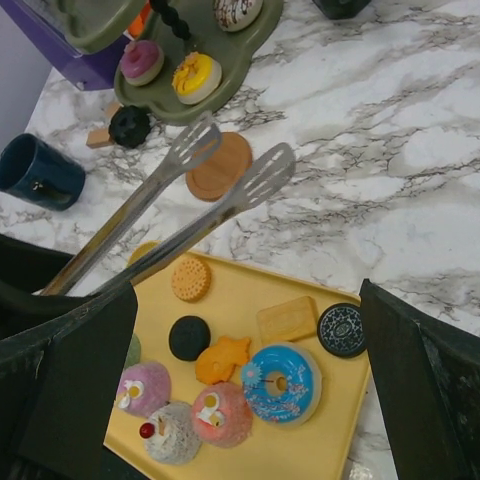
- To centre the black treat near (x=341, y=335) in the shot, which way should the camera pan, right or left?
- right
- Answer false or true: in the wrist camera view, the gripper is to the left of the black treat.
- true
